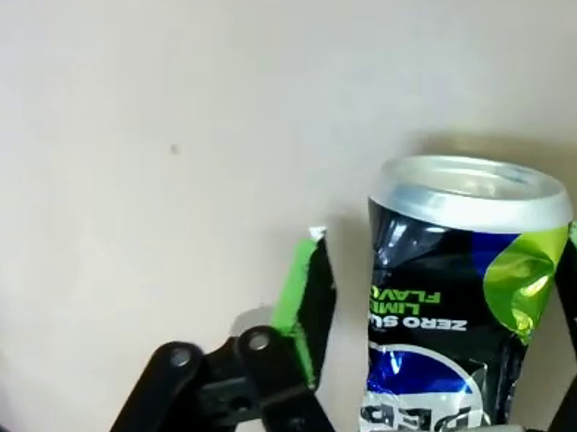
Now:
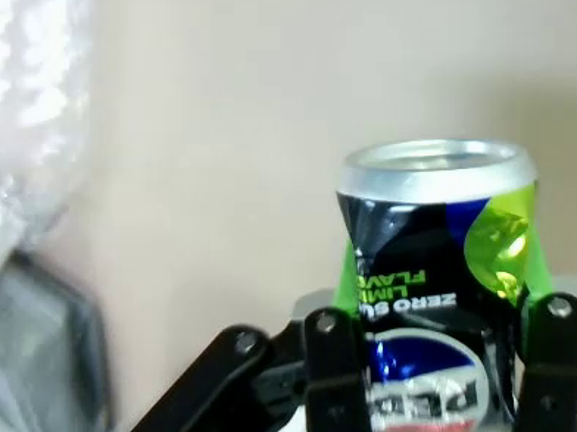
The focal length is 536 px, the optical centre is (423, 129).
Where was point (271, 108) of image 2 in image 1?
[117, 273]
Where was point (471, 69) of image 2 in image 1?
[336, 216]
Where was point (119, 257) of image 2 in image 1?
[35, 416]
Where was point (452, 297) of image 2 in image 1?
moved
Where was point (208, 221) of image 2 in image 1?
[96, 390]
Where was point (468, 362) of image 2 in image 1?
moved
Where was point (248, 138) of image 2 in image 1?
[105, 307]
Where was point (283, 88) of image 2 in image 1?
[123, 251]
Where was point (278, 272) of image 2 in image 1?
out of view
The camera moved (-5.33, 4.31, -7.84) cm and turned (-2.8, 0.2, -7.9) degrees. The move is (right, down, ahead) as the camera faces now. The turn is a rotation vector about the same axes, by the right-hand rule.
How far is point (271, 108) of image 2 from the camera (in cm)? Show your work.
Same point in image 1: (117, 273)
Lens distortion: too large to triangulate
Depth by eye ~ 26.9 cm
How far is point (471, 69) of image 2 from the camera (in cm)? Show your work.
Same point in image 1: (336, 216)
Lens distortion: small
With the camera's turn undone = (336, 216) rotated by (2.8, -0.2, 7.9) degrees = (325, 177)
Parallax in x = 325 - 471 = -146 px
Pixels from centre = 325 - 423 = -98 px
Depth = (focal length * move right - pixels from centre * move ahead) / parallax = (536 * (-5.33) - (-98) * (-7.84)) / (-146) = (-2856.88 - 768.32) / (-146) = -3625.2 / (-146) = 24.8 cm
